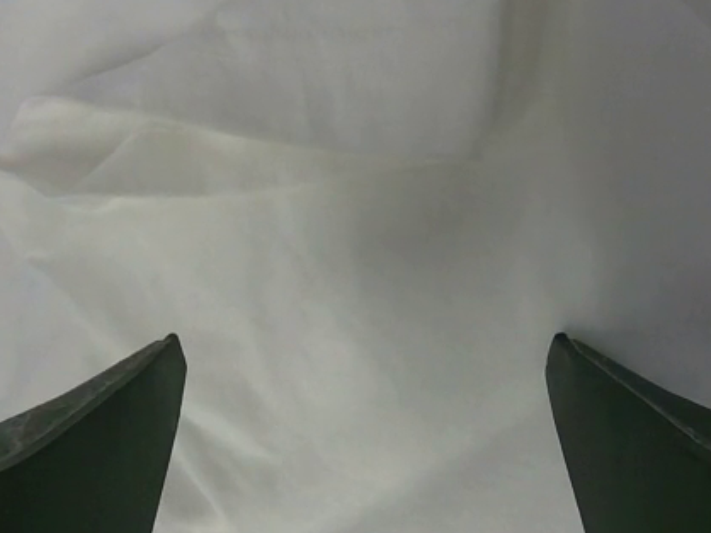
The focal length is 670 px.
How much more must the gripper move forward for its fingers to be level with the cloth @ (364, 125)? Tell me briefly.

About 4.7 centimetres along the axis.

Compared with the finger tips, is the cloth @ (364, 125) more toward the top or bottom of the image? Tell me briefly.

The cloth @ (364, 125) is nearer the top of the image than the finger tips.

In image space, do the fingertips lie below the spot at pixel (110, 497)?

No.

